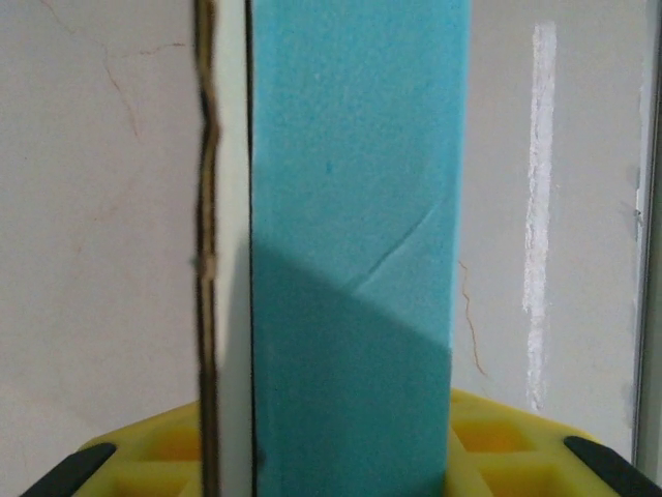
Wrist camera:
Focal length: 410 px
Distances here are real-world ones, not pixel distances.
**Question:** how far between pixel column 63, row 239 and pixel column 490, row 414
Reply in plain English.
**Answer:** Somewhere around 0.204 metres.

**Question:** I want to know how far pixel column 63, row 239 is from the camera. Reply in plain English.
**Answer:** Estimated at 0.196 metres.

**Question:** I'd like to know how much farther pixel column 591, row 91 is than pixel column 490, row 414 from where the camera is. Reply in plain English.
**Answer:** 0.092 metres farther.

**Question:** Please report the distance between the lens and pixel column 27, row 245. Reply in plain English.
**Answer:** Looks like 0.198 metres.

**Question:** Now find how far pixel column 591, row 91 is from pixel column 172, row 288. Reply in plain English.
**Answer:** approx 0.201 metres

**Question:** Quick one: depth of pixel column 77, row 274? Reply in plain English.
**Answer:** About 0.197 metres.

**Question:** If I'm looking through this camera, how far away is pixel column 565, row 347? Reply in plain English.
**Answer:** Around 0.176 metres.

